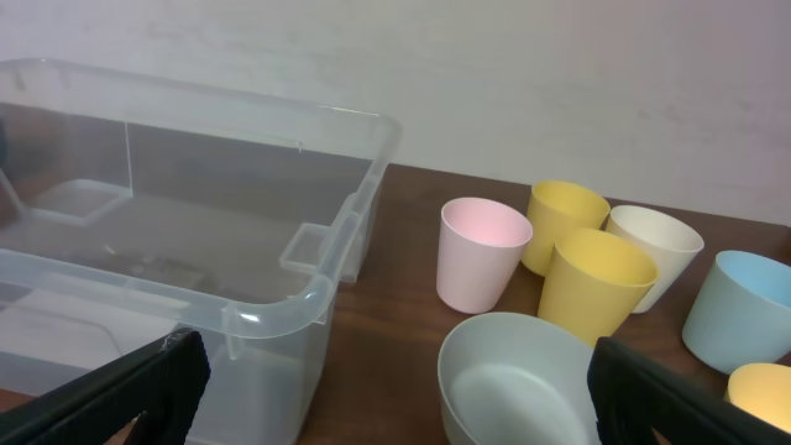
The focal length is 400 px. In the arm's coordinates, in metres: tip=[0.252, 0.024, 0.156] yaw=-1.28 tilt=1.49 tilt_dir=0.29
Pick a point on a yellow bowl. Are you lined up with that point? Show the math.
Yellow bowl: pixel (759, 382)
Going straight down, the gripper lands: below the picture
Gap right in the picture ≈ 0.262 m
Gap up in the picture ≈ 0.121 m
Picture right, in the arm's axes = (cos(yaw), sin(yaw)) = (cos(-1.28), sin(-1.28)) = (0.287, -0.958)
Picture up, in the arm's axes = (-sin(yaw), cos(yaw)) = (0.958, 0.287)
Move = gap right × picture right + gap up × picture up = 0.262 × (0.287, -0.958) + 0.121 × (0.958, 0.287) = (0.191, -0.216) m
Goal = tip + move = (0.252, 0.024) + (0.191, -0.216) = (0.443, -0.192) m
Distance to move = √(0.191² + (-0.216)²) = 0.288 m
Lined up (within 0.02 m)? 0.288 ≥ 0.02, so no
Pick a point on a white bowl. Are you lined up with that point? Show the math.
White bowl: pixel (514, 362)
Going straight down, the gripper lands: below the picture
Gap right in the picture ≈ 0.104 m
Gap up in the picture ≈ 0.147 m
Picture right, in the arm's axes = (cos(yaw), sin(yaw)) = (cos(-1.28), sin(-1.28)) = (0.287, -0.958)
Picture up, in the arm's axes = (-sin(yaw), cos(yaw)) = (0.958, 0.287)
Move = gap right × picture right + gap up × picture up = 0.104 × (0.287, -0.958) + 0.147 × (0.958, 0.287) = (0.171, -0.057) m
Goal = tip + move = (0.252, 0.024) + (0.171, -0.057) = (0.423, -0.033) m
Distance to move = √(0.171² + (-0.057)²) = 0.180 m
Lined up (within 0.02 m)? 0.180 ≥ 0.02, so no
